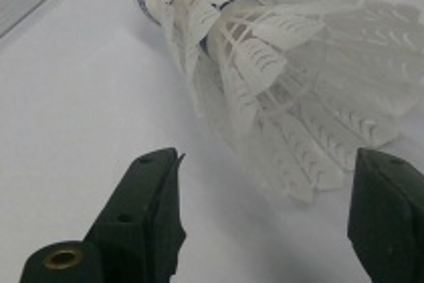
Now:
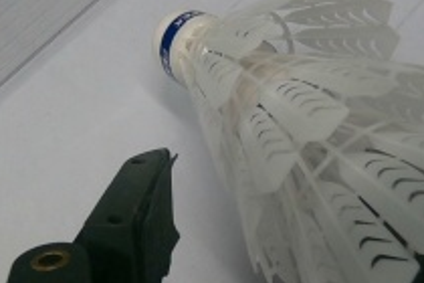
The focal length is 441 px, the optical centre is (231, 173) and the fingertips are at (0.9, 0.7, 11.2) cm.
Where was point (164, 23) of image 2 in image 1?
out of view
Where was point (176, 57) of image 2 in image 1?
out of view
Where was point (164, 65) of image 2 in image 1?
[140, 2]
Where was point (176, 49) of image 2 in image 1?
out of view
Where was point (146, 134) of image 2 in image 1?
[128, 64]
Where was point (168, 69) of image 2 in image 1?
[143, 5]
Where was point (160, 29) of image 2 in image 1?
out of view
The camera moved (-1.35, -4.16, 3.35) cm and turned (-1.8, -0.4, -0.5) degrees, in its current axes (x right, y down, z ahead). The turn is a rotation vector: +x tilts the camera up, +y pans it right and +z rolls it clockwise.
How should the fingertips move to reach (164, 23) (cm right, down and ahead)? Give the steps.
In image 1: out of view, so can't triangulate
Depth ≈ 15.4 cm
Right of the camera = (x - centre x) × depth / focal length = (164 - 231) × 15.4 / 441 = -2.3 cm
Down from the camera = (y - centre y) × depth / focal length = (23 - 173) × 15.4 / 441 = -5.2 cm
Offset = (right, down, depth) - fingertips = (-2.3, -5.2, 15.4) - (0.9, 0.7, 11.2) = (-3.2, -5.9, 4.2) cm
Between the fingers? no
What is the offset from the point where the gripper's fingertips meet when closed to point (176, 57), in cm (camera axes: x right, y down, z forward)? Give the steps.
In image 1: out of view, so can't triangulate
Depth ≈ 13.8 cm
Right of the camera = (x - centre x) × depth / focal length = (176 - 231) × 13.8 / 441 = -1.7 cm
Down from the camera = (y - centre y) × depth / focal length = (57 - 173) × 13.8 / 441 = -3.6 cm
Offset = (right, down, depth) - fingertips = (-1.7, -3.6, 13.8) - (0.9, 0.7, 11.2) = (-2.6, -4.3, 2.6) cm
Between the fingers? no
